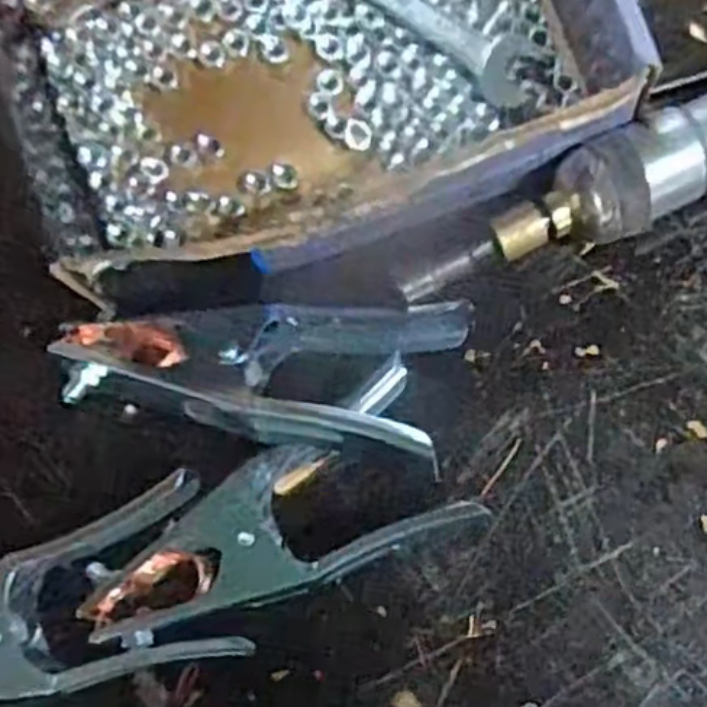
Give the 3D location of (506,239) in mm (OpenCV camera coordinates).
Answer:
(67, -46, 381)

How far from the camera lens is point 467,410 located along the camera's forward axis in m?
0.392

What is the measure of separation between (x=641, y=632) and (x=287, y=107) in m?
0.284

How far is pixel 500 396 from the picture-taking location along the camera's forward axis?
0.392m

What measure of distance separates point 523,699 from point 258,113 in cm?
28.7

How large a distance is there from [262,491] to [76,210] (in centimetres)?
15.0

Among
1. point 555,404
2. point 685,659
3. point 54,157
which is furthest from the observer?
point 54,157

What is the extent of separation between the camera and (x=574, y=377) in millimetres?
390

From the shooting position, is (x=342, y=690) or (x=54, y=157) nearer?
(x=342, y=690)

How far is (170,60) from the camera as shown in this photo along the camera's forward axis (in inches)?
17.62

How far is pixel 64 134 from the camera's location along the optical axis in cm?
43.7

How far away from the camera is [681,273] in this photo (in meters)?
0.399

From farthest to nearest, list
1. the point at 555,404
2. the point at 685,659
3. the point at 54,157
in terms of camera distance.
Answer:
the point at 54,157 > the point at 555,404 > the point at 685,659

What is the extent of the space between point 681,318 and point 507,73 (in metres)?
0.137

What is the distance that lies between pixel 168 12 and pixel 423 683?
0.320 m

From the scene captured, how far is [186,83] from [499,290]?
16.8cm

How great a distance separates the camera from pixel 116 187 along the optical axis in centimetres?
42.9

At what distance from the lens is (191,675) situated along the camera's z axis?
367 millimetres

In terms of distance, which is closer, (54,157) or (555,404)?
(555,404)

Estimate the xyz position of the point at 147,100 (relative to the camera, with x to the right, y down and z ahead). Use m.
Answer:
(-0.085, -0.107, 0.444)

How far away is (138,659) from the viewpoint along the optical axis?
363 millimetres

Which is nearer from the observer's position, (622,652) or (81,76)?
(622,652)

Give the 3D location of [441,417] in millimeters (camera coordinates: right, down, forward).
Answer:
(41, 30, 392)
